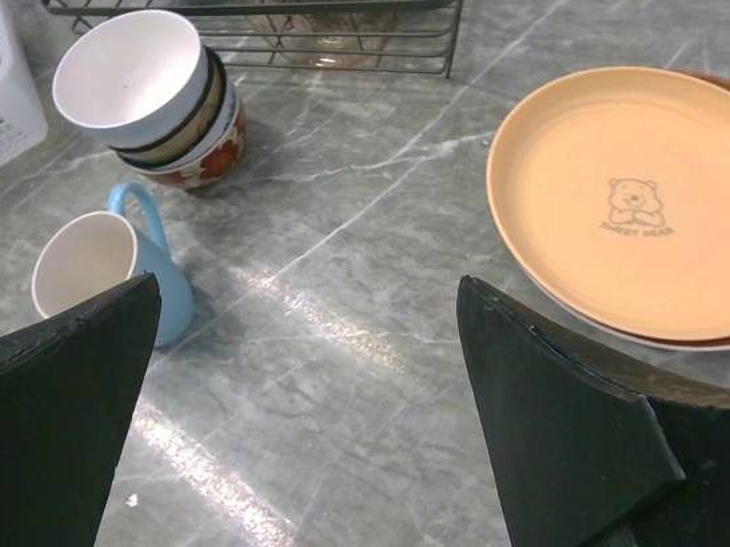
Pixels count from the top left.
> For 'the gripper does not have the light blue mug on its ___ side' to be inaccurate in the camera view, which word goes in the blank, left or right? Format: JSON
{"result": "left"}
> For someone standing behind the camera and looking the same way, is the light blue mug to their right or left? Format: JSON
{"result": "left"}
